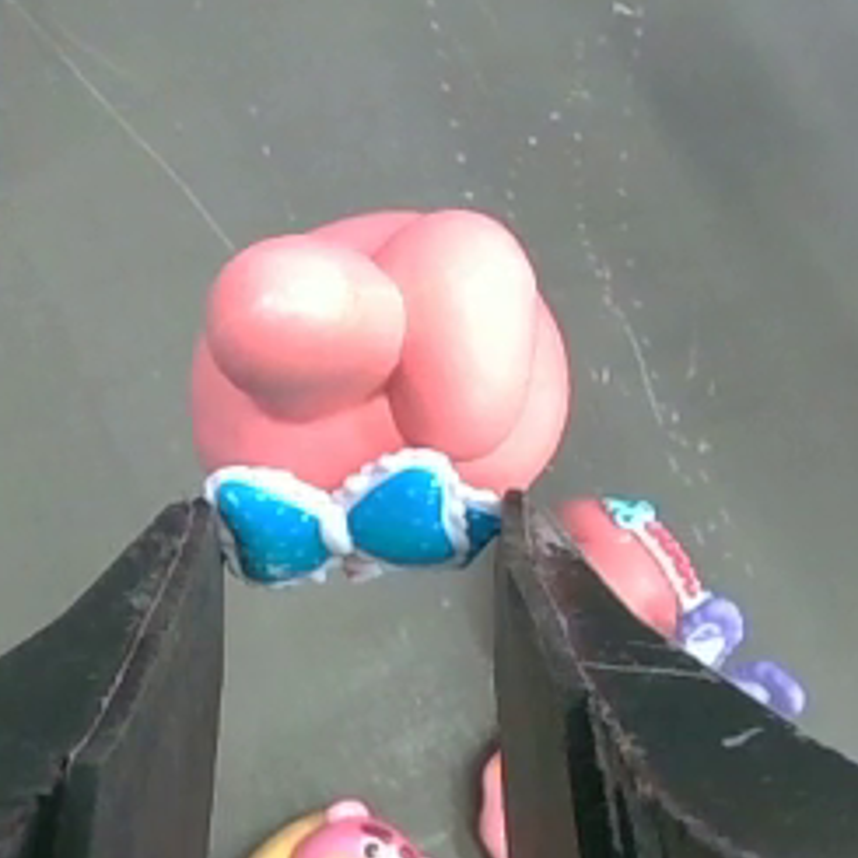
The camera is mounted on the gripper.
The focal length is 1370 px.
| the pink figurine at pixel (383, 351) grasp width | 41 mm |
